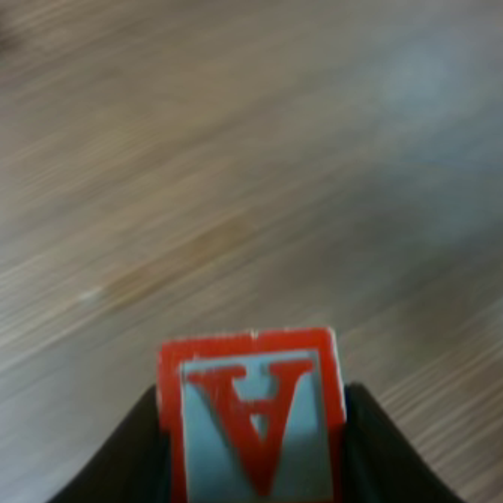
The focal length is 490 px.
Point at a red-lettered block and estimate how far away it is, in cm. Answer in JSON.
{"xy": [249, 385], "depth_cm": 7.7}
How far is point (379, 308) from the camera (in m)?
0.29
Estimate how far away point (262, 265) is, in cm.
26.6
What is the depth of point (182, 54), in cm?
24.1
